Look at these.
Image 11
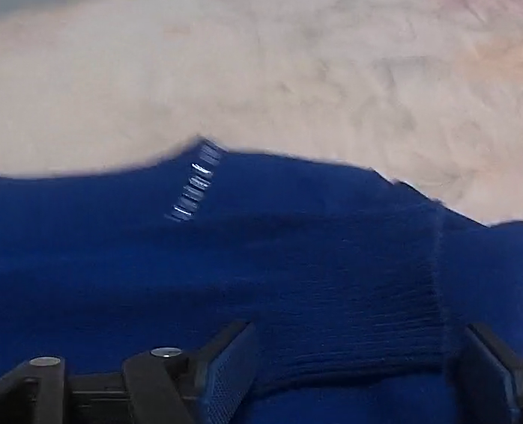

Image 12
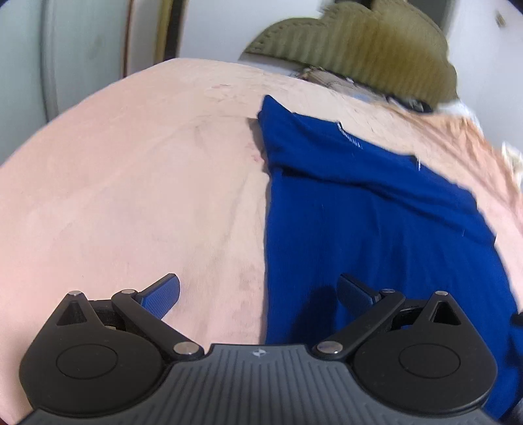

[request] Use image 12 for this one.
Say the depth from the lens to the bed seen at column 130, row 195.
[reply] Its depth is about 18.2cm.
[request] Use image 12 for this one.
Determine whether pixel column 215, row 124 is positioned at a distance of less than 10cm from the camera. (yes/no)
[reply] No
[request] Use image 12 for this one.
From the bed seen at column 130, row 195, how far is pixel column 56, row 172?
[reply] I get 9.8cm.
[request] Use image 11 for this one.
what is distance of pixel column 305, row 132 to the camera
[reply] 29.4cm from the camera.
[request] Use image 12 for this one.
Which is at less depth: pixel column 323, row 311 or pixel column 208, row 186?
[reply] Closer: pixel column 323, row 311
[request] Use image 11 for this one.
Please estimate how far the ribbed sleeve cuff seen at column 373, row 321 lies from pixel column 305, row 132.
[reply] Around 15.0cm, point to point.
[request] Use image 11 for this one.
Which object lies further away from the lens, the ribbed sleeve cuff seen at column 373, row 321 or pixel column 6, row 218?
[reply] Pixel column 6, row 218 is the more distant one.
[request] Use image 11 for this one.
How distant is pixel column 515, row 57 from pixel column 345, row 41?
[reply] I'd say 12.3cm.
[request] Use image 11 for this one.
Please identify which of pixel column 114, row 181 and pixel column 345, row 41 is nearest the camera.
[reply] Pixel column 114, row 181, I think.
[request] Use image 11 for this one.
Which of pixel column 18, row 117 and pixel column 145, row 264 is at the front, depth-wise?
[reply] Pixel column 145, row 264, I think.
